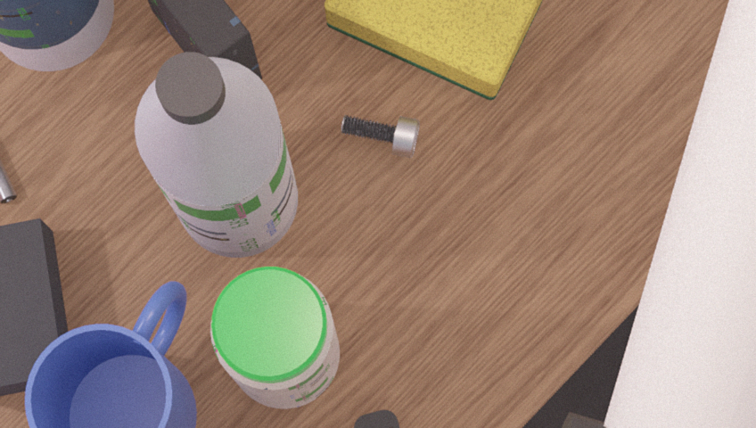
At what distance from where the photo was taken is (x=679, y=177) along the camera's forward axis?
48.6 centimetres

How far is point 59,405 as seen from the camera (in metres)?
0.85

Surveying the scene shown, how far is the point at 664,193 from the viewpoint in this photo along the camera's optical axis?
35.71 inches

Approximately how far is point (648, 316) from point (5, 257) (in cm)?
48.2

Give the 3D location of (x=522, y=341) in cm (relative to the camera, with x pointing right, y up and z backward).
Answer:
(8.2, -7.2, -88.9)

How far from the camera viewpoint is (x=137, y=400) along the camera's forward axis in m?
0.88

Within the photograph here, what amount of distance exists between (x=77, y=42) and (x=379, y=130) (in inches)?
7.11

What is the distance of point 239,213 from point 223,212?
0.01 m

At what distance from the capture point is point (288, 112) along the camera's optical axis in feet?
3.02

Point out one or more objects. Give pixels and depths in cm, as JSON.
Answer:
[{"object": "bolt", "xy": [391, 134], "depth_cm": 90.2}, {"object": "mug", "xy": [114, 374], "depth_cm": 88.4}]

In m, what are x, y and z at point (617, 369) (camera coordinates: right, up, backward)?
(0.254, -0.165, -1.663)

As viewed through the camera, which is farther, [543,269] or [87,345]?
[543,269]

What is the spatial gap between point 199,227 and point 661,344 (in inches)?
15.88

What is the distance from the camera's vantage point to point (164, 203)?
2.984 ft

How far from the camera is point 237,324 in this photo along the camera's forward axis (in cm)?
77.3

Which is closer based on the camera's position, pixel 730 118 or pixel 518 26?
pixel 730 118

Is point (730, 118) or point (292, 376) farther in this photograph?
point (292, 376)

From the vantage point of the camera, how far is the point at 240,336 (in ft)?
2.53
